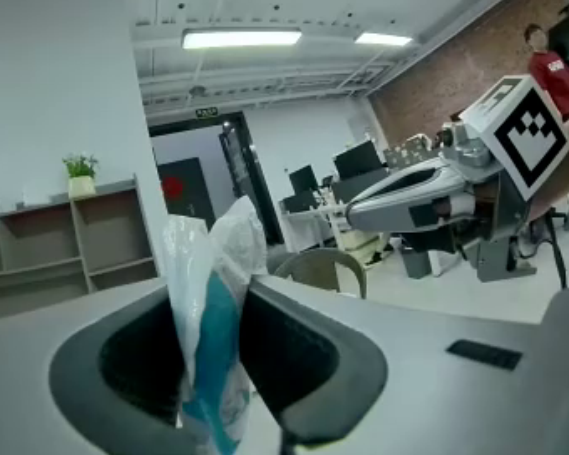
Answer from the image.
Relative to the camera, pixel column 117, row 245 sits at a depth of 35.8 in.
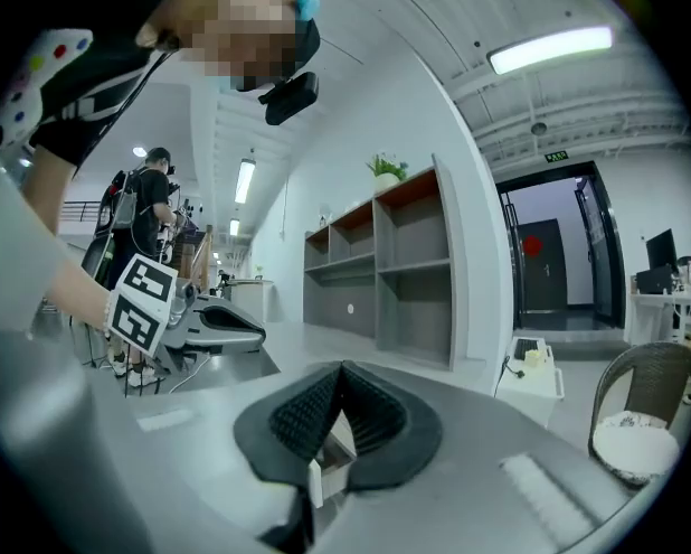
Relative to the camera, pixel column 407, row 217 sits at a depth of 24.6 in.
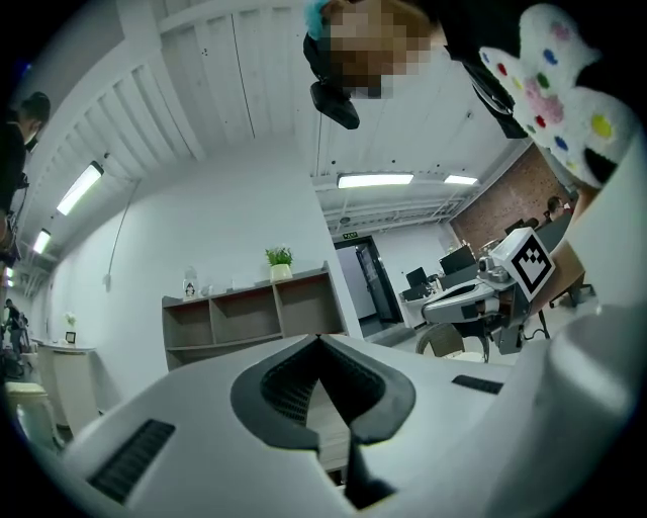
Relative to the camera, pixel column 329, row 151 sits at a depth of 69.6 in.
